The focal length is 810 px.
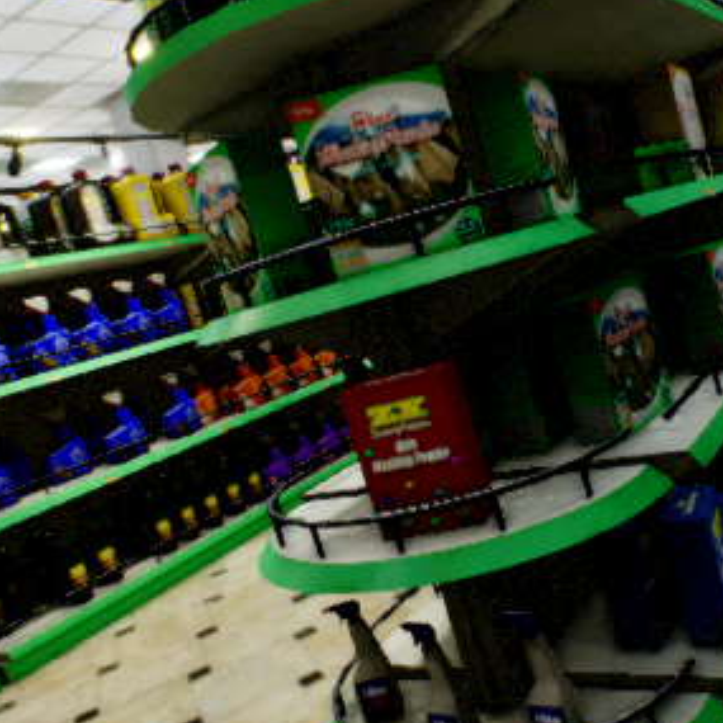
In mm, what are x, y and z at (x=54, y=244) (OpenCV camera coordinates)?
(-1699, -667, 4901)

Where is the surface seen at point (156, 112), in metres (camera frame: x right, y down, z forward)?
(-0.49, -0.62, 2.11)

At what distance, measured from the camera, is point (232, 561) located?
4.89 m

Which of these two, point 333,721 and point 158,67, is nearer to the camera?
point 158,67

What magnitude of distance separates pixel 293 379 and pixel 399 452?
400 centimetres

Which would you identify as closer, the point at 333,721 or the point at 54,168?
the point at 333,721

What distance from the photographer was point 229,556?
501cm

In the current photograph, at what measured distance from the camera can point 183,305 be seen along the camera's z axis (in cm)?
565

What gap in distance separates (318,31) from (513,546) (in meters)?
1.18

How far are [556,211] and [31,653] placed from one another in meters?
3.45

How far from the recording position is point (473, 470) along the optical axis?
180 cm

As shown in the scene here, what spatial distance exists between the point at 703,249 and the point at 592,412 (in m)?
0.76

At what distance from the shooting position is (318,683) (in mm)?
2982

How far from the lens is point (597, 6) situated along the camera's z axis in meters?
2.16

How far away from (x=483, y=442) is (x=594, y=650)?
0.69m

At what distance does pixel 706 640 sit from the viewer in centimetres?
206

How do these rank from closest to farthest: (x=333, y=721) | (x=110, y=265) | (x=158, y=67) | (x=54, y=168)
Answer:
(x=158, y=67) < (x=333, y=721) < (x=110, y=265) < (x=54, y=168)

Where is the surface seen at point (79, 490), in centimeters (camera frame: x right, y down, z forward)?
(-142, 67, 446)

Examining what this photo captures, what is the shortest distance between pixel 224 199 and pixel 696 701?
1652mm

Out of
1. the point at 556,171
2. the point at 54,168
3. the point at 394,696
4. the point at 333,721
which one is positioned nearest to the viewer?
the point at 556,171

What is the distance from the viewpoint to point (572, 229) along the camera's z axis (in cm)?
172

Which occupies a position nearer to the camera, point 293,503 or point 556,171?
point 556,171

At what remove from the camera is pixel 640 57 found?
3.05 metres
